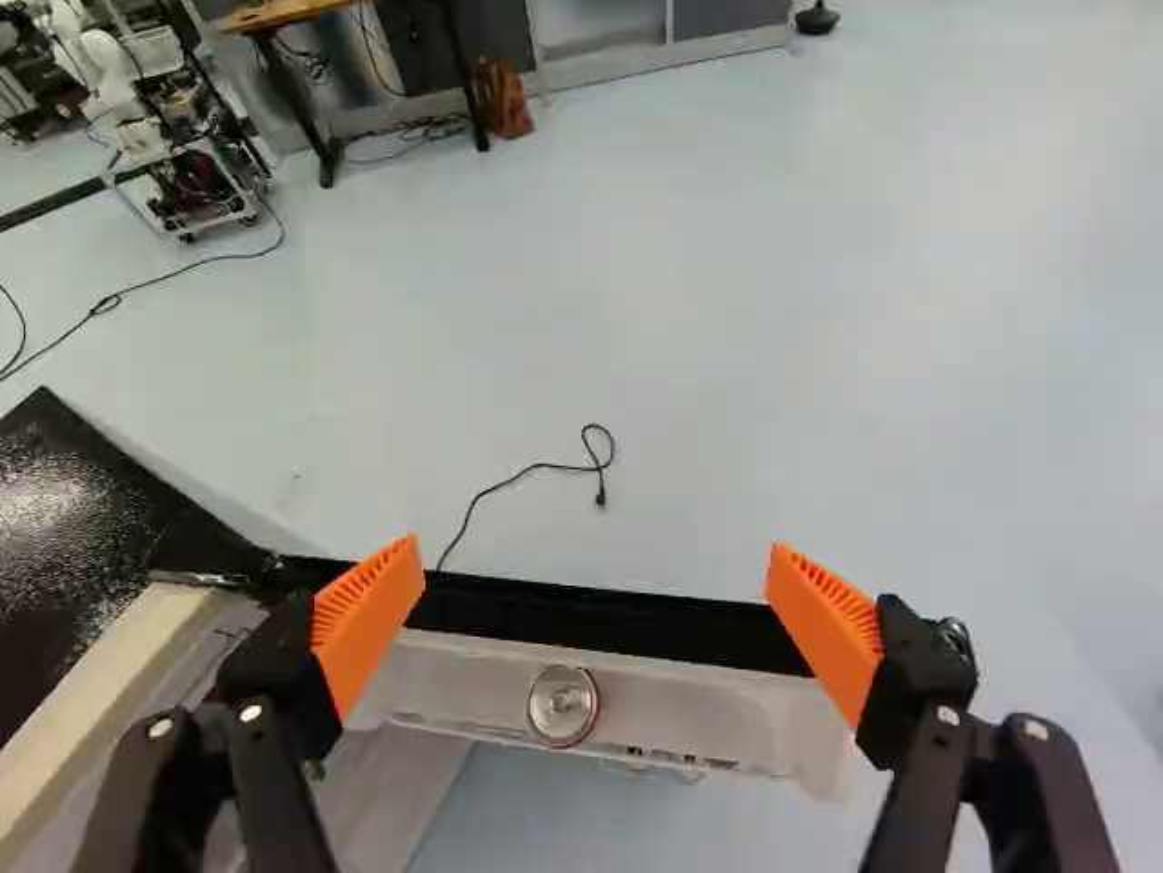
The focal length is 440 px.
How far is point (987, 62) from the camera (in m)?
2.727
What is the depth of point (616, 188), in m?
2.163
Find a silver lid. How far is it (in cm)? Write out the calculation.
Location: (564, 692)
Opposite edges: (527, 707), (598, 707)
Apparent size = 598 - 527 = 71 px
Actual size ≈ 5.2 cm
Depth = focal length × actual size / apparent size = 440 × 5.2 / 71 = 32.2 cm
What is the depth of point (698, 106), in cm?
262.2
